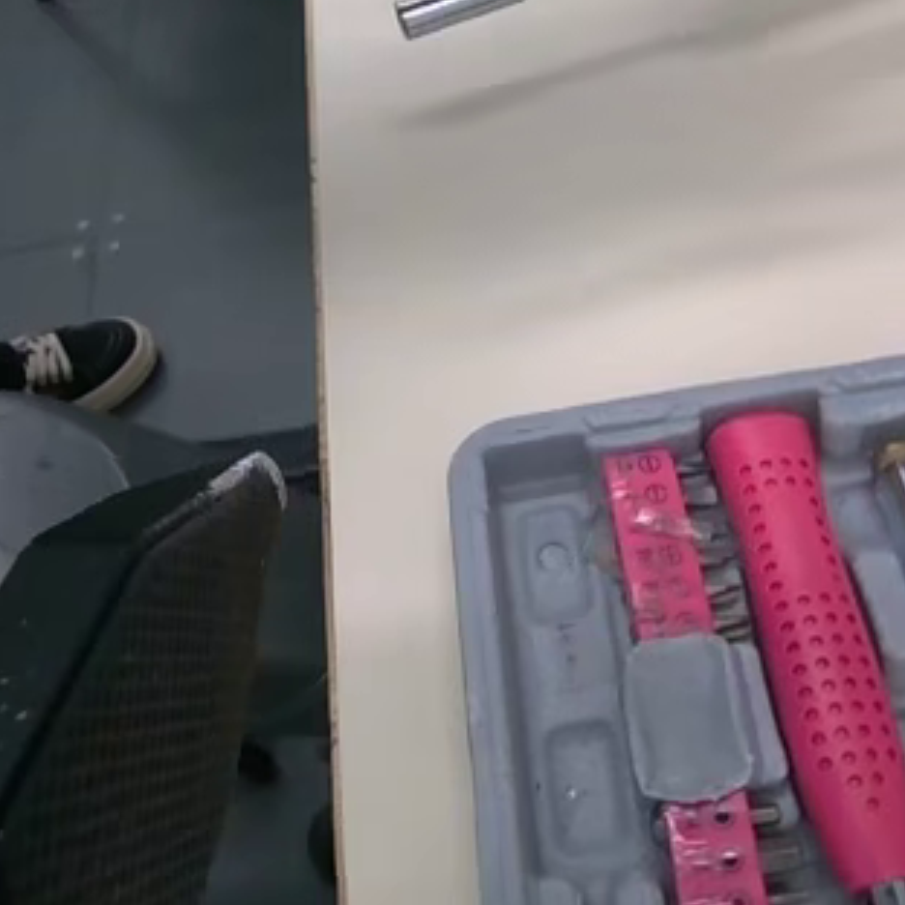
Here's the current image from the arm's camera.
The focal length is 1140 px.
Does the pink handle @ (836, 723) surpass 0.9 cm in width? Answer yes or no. Yes.
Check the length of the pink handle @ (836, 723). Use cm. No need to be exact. Estimated 10 cm.
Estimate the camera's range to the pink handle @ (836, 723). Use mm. Maybe 216 mm.
